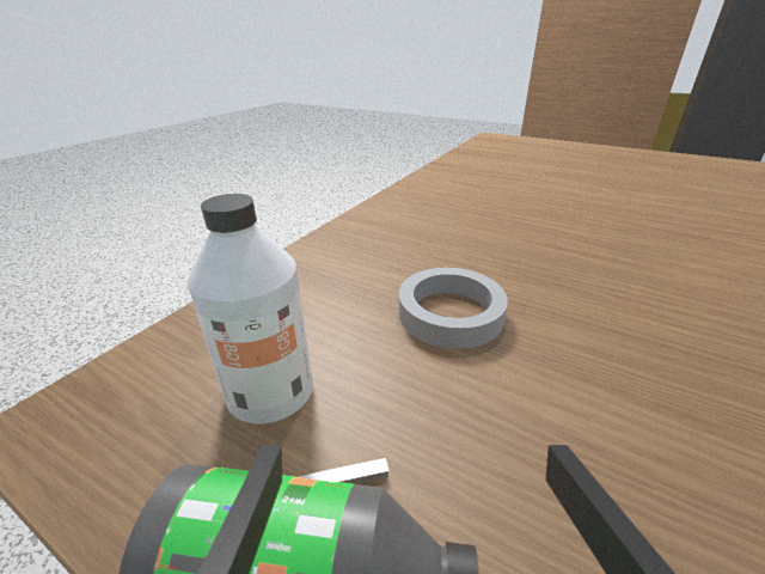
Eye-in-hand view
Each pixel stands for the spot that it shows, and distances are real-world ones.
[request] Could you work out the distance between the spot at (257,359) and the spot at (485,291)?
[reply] 9.4 inches.
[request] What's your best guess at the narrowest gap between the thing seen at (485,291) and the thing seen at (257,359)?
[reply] 3.9 inches.
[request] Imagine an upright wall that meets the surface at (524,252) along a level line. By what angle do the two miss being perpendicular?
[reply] 0 degrees.
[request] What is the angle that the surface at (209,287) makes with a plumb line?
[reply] 35 degrees.
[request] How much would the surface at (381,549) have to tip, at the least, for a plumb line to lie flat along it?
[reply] 54 degrees.
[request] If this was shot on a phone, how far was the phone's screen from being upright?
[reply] 33 degrees.
